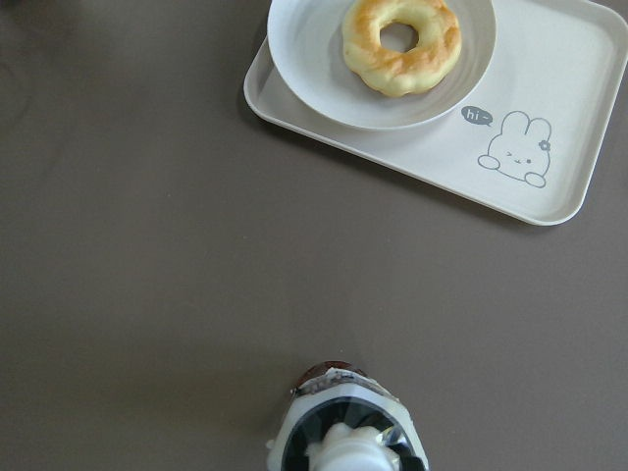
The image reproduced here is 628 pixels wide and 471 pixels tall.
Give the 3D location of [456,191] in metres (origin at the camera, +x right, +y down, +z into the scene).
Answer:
(0.118, -0.035, 0.378)

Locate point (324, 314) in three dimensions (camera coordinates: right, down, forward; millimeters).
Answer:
(7, 65, 368)

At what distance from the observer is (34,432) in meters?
0.35

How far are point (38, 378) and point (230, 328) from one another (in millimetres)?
158

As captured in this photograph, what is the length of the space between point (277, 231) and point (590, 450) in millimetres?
294

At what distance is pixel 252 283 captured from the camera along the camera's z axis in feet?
1.23

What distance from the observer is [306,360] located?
0.36 m

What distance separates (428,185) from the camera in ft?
1.28

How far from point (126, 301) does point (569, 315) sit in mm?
360

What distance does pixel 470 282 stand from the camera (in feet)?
1.22

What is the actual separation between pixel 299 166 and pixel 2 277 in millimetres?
269

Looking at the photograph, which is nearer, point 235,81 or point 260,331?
point 260,331

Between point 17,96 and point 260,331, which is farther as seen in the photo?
point 17,96

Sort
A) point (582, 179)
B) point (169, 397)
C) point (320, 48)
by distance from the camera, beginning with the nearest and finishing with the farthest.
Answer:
point (169, 397) < point (582, 179) < point (320, 48)

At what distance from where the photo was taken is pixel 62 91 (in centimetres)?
42.1

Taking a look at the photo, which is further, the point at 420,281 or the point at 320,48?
the point at 320,48

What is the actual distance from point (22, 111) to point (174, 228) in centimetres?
18.8

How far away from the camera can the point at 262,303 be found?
37.1cm

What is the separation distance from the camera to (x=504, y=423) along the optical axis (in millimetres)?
346

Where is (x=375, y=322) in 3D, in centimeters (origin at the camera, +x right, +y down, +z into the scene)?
(4.8, 7.1, 36.5)

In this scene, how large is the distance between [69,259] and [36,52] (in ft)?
0.69

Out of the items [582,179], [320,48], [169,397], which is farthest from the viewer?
[320,48]

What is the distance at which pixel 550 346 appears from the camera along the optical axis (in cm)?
35.7
